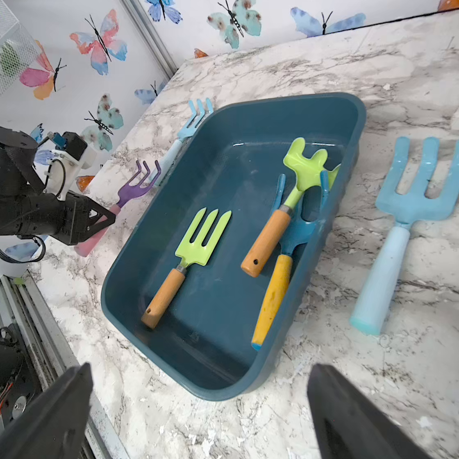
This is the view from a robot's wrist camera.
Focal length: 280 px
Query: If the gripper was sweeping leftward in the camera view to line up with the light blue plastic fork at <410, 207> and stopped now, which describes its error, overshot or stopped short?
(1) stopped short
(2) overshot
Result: 2
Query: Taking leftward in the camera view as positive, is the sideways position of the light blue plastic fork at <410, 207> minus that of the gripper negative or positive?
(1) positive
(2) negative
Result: 2
